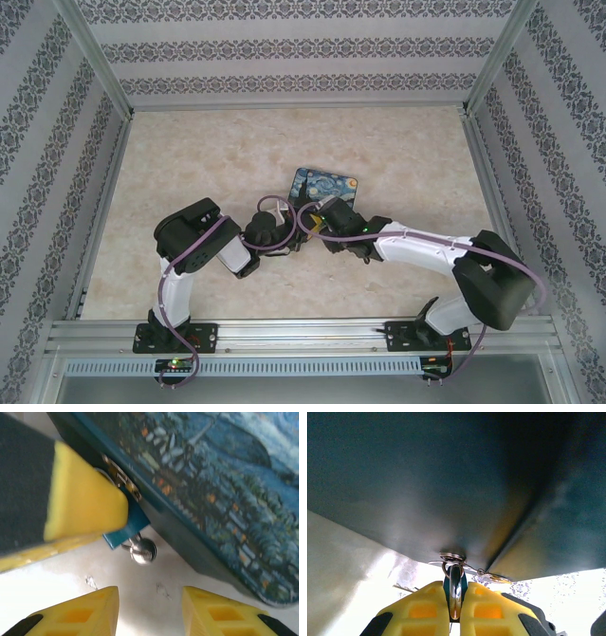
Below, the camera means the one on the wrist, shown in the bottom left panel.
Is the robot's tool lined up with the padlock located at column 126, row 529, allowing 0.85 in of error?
No

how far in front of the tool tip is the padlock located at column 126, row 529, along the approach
Approximately 11 mm

